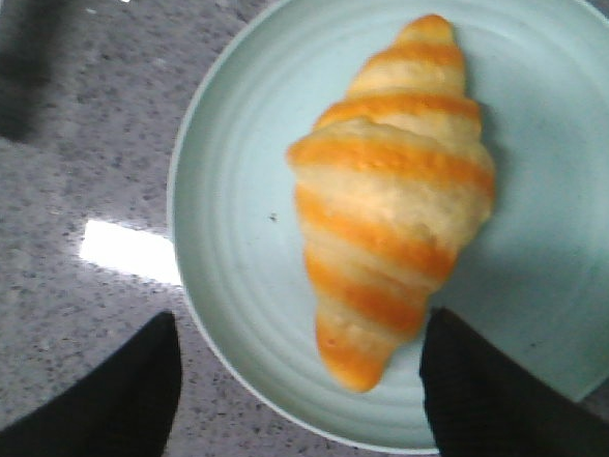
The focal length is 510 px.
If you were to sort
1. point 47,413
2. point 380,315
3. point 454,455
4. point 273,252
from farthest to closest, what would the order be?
1. point 273,252
2. point 380,315
3. point 454,455
4. point 47,413

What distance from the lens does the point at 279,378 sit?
0.726 feet

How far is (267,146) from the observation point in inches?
9.16

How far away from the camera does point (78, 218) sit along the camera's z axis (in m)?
0.252

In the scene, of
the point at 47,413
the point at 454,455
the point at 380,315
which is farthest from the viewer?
the point at 380,315

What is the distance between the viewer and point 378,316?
193 millimetres

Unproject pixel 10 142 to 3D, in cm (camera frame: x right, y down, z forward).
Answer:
(-14.8, -4.3, 25.7)

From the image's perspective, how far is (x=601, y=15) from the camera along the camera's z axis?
0.636ft

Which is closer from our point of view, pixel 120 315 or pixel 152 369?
pixel 152 369

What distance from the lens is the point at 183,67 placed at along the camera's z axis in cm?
24.3

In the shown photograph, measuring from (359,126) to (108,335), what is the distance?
0.159m

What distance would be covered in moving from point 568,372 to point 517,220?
6.3cm

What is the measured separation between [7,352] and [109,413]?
0.219m

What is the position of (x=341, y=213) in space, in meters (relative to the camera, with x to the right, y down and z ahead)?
(0.014, -0.006, 0.192)

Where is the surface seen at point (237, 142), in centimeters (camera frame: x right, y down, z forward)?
(-3.1, -3.9, 23.2)

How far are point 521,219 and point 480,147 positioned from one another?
0.042m

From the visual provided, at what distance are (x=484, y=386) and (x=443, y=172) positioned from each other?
113 mm

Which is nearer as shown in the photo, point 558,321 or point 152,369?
point 152,369

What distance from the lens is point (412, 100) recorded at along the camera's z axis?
0.617 feet

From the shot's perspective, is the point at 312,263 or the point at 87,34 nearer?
the point at 312,263

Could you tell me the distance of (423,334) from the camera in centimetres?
21.9

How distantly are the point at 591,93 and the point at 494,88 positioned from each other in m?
0.037

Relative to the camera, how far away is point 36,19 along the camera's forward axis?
25.6 cm
